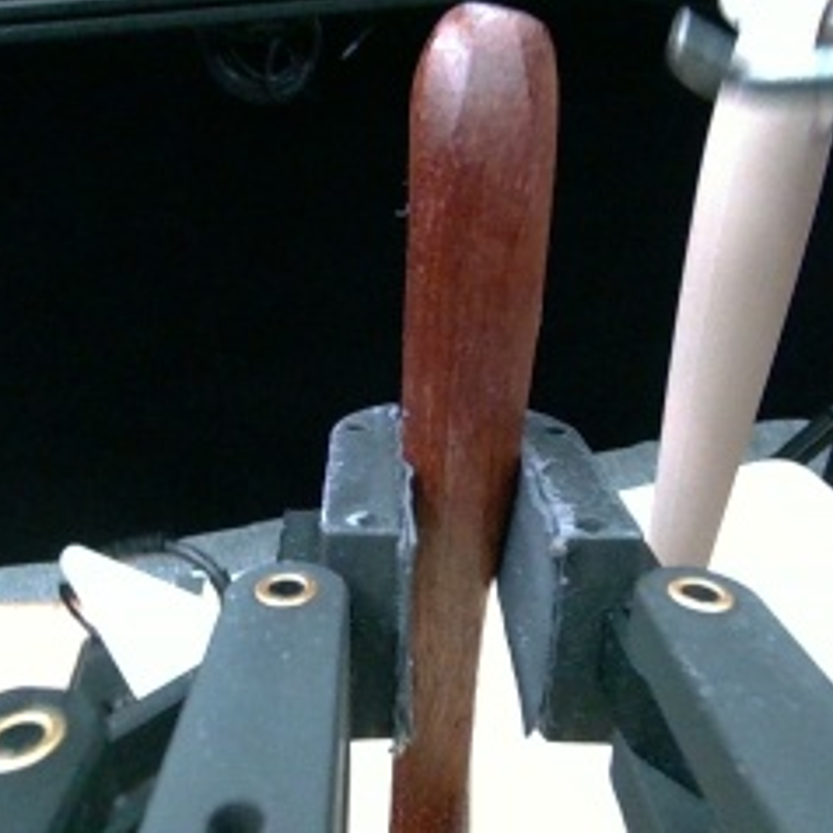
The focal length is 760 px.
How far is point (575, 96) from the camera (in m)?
1.095
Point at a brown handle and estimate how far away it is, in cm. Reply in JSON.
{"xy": [484, 75], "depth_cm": 7.3}
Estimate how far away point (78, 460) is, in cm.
127.5
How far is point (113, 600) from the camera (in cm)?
30.7
